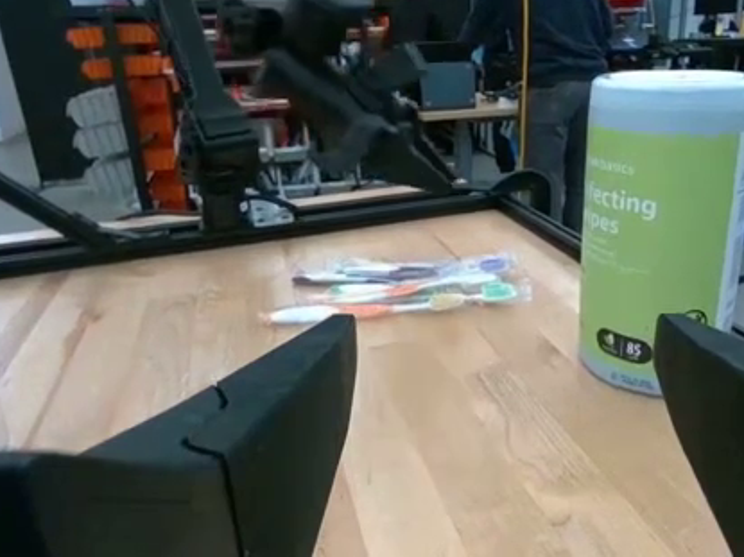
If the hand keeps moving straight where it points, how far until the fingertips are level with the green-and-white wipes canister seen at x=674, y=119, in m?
0.24 meters.
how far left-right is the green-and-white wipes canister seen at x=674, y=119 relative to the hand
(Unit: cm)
Right by 12 centimeters.
